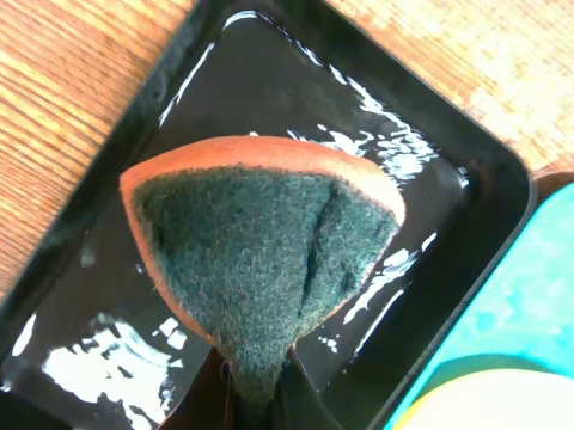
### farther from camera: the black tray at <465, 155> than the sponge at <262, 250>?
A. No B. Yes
B.

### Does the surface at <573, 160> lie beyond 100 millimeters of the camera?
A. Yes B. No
A.

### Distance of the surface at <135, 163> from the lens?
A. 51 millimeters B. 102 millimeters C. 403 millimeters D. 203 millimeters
D.

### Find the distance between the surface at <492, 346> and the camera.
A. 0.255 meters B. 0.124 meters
A.

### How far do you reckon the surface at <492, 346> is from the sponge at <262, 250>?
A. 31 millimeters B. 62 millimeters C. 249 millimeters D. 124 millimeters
C.

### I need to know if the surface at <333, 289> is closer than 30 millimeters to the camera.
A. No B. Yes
A.

